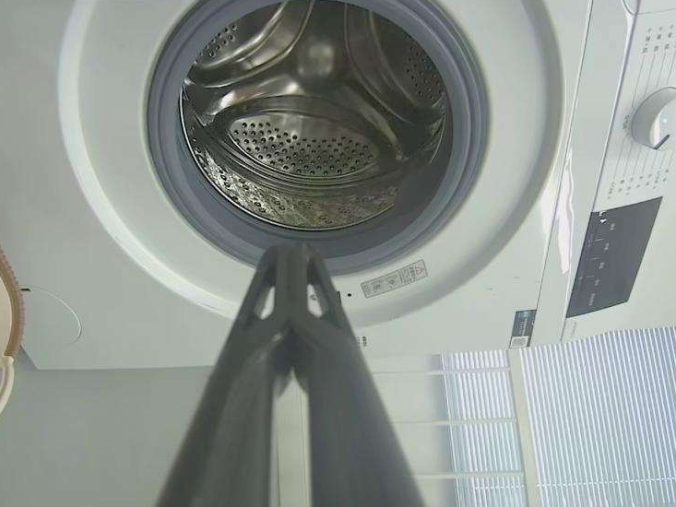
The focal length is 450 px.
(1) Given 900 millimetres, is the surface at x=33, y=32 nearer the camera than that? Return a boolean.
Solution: true
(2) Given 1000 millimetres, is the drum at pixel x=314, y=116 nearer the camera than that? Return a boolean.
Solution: true
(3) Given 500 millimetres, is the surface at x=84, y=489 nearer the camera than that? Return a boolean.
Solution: false
